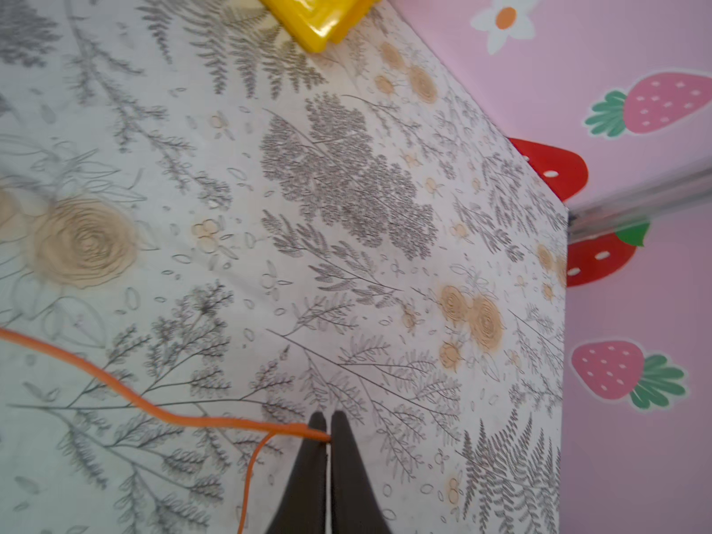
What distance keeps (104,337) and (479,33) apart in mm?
423

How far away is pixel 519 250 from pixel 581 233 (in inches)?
7.90

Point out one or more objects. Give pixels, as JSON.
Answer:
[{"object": "drawn-out orange strand", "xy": [91, 366]}]

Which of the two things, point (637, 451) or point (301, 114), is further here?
point (637, 451)

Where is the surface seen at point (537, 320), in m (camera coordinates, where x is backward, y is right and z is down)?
(-0.320, 0.179, 0.050)

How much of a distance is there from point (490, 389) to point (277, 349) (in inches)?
7.19

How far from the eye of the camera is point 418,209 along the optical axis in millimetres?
256

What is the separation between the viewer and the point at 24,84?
4.79 inches

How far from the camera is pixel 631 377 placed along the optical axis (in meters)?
0.339

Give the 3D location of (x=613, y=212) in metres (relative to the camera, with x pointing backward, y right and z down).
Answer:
(-0.424, 0.333, -0.067)

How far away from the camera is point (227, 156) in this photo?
0.558 feet

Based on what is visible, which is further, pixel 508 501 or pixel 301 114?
pixel 508 501

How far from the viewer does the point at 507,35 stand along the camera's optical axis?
13.13 inches

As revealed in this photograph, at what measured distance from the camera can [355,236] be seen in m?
0.211

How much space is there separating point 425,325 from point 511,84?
1.010 feet

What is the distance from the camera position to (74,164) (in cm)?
12.7

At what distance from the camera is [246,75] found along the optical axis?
190 millimetres

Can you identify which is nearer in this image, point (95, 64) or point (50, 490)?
point (50, 490)
